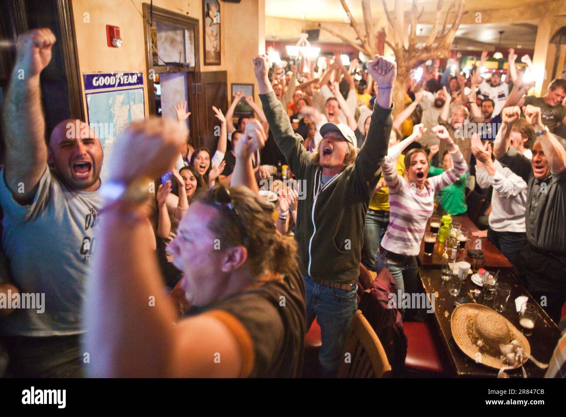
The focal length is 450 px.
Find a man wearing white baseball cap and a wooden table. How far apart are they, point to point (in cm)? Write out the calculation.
Man wearing white baseball cap: pixel (333, 204), depth ≈ 206.3 cm
Wooden table: pixel (454, 352), depth ≈ 200.4 cm
Difference across the image ≈ 85.4 cm
Depth difference = 206.3 - 200.4 = 5.9 cm
Total distance = √(difference across the image² + depth difference²) = √(85.4² + 5.9²) = 85.6 cm
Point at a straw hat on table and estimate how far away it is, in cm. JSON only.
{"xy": [486, 335], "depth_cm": 202.4}
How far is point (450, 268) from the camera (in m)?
2.622
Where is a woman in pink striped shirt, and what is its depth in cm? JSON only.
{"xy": [412, 207], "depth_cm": 271.4}
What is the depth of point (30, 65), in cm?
177.6
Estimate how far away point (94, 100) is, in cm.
214.9
